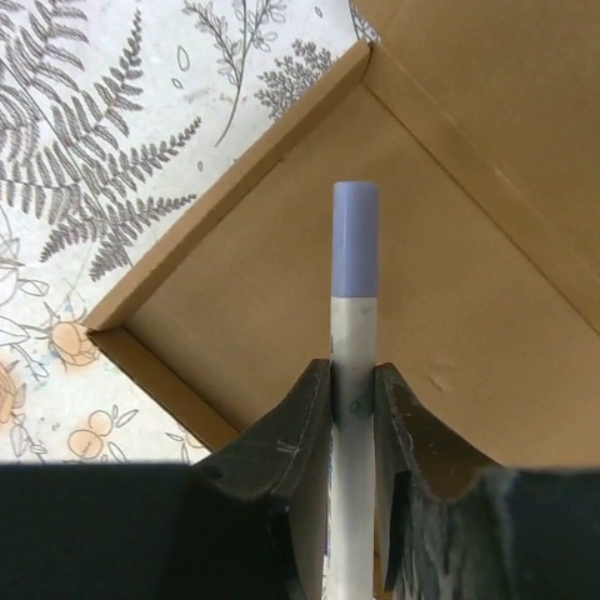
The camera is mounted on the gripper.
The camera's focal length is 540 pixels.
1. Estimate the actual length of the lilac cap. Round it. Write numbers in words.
Three centimetres
